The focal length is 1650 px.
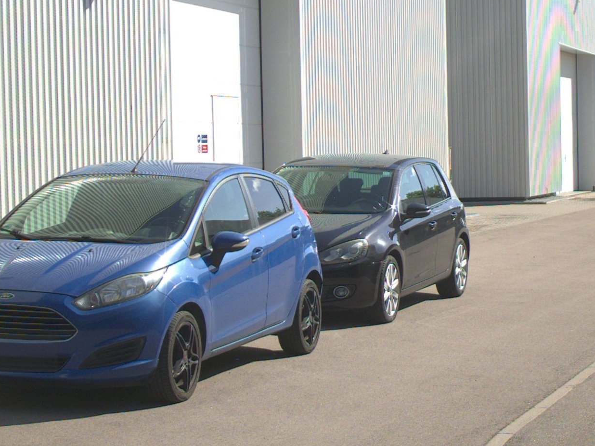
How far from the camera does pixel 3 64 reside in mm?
17233

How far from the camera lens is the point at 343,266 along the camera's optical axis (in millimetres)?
14297

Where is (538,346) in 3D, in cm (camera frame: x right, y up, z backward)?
(194, -99, -1329)

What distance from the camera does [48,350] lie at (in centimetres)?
970

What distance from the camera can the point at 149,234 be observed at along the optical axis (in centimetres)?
1211

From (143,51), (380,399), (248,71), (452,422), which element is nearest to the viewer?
(452,422)

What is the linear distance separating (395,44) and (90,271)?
2116cm

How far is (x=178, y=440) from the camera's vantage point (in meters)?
9.04

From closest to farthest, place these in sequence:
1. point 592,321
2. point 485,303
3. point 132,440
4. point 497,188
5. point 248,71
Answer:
point 132,440, point 592,321, point 485,303, point 248,71, point 497,188

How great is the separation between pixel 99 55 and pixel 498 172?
2544 centimetres

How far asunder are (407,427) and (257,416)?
0.89 metres

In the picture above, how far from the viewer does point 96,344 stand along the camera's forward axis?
9631 mm

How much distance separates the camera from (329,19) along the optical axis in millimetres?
27057

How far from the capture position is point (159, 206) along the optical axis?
13.0 meters

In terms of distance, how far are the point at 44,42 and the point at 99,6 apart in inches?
56.9

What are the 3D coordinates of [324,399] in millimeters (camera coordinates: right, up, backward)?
(168, -1106, -10414)

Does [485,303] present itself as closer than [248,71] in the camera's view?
Yes

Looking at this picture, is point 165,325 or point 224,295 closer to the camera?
point 165,325

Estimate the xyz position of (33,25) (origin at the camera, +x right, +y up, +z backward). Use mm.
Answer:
(-2846, 2115, -17792)

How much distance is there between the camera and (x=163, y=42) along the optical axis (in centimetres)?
2098

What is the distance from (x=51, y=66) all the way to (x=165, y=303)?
28.8 feet

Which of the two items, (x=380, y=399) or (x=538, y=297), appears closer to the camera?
(x=380, y=399)

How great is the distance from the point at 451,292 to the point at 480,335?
3.11m
